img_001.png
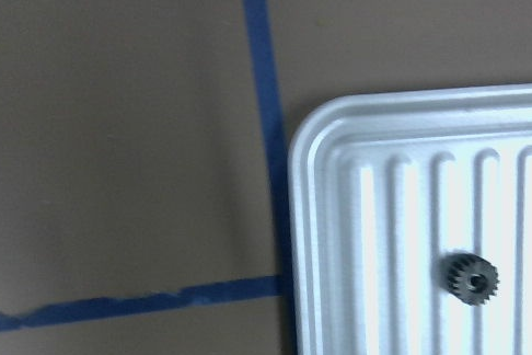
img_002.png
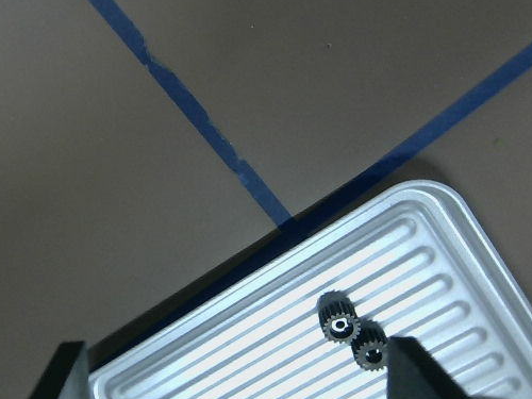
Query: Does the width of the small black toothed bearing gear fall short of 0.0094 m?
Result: no
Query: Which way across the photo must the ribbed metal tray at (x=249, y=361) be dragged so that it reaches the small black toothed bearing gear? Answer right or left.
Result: right
